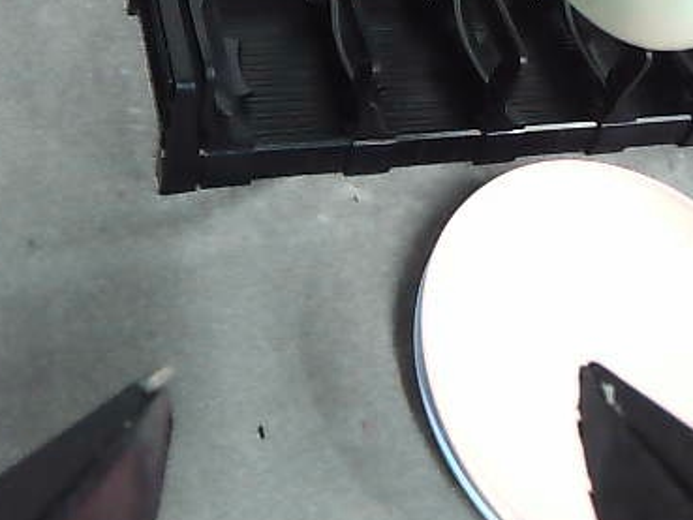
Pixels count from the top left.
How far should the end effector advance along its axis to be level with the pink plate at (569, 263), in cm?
approximately 28.3 cm
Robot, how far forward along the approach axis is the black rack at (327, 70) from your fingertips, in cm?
approximately 33.0 cm
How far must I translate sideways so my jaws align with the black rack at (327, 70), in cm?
2.7 cm to the left
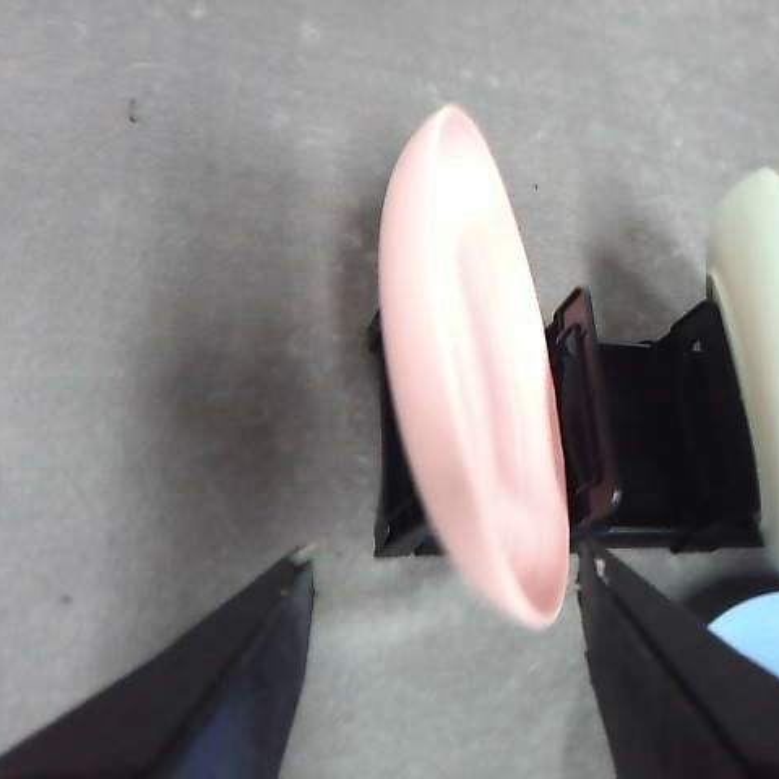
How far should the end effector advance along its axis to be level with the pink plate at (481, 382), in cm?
approximately 20.1 cm
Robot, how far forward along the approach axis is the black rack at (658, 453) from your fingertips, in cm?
approximately 26.1 cm
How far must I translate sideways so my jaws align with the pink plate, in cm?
1.3 cm to the right
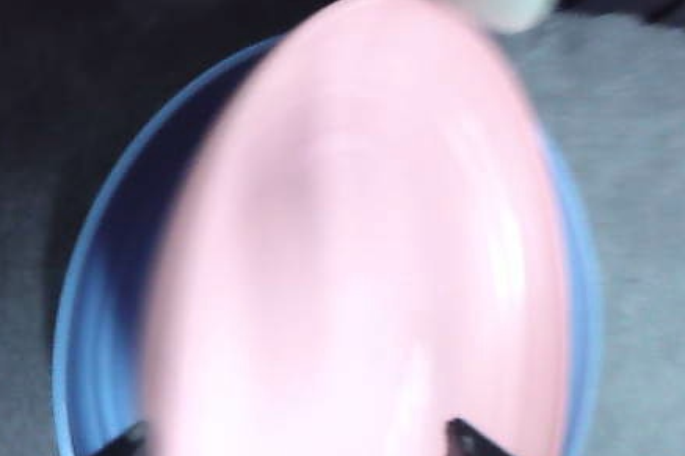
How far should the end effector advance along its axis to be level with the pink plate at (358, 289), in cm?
approximately 9.7 cm
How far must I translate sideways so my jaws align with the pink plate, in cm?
1.7 cm to the right
